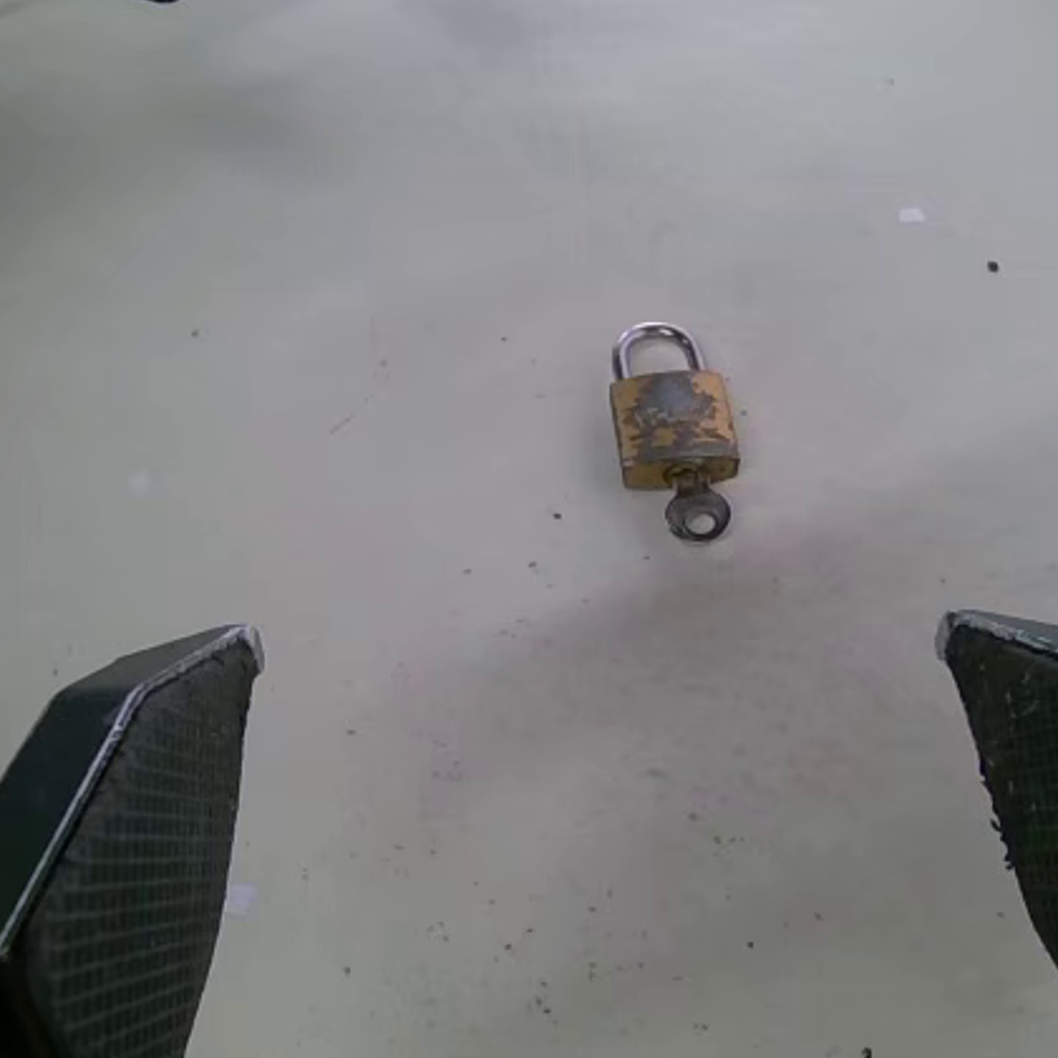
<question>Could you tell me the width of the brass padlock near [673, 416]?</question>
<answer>~2 cm</answer>
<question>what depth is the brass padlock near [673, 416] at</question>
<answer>~20 cm</answer>
